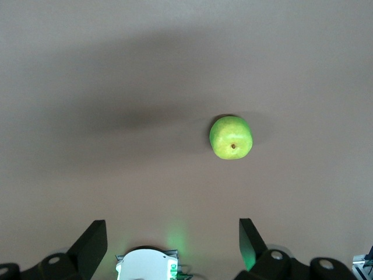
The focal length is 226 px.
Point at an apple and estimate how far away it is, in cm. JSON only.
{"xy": [231, 137], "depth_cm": 40.6}
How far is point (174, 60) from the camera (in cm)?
39.5
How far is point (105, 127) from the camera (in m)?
0.46
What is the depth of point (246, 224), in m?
0.14
